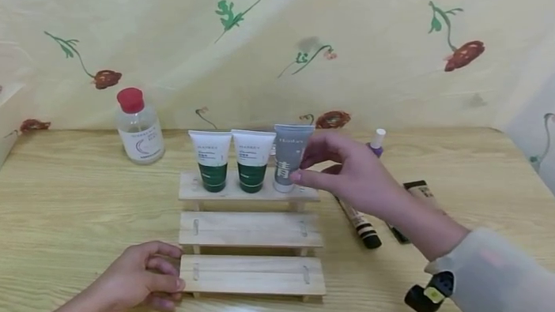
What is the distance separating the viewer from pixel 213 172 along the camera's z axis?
1.675ft

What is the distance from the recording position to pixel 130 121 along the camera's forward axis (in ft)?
2.094

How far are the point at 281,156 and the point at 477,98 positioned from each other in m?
0.445

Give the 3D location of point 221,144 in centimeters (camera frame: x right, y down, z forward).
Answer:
(-6.9, -1.5, 47.0)

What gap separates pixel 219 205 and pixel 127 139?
209mm

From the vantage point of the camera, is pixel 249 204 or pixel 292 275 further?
pixel 249 204

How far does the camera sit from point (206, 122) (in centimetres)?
76.7

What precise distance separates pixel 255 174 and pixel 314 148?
88 millimetres

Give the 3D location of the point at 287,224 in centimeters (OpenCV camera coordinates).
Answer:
(1.1, 10.5, 56.5)

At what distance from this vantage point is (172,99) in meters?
0.700

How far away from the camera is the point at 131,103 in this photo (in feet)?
1.971

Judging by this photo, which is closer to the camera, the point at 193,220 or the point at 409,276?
the point at 193,220

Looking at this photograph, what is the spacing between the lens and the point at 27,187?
64.9 centimetres

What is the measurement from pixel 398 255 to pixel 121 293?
15.92 inches

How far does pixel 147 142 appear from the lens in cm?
65.9

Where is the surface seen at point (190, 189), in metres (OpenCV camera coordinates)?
(-0.127, 0.055, 0.548)

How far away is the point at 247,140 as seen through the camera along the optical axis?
0.474 metres

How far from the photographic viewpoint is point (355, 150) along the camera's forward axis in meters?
0.483

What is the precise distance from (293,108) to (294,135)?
30.5cm

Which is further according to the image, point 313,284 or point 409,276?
point 409,276

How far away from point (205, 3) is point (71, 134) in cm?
46.9
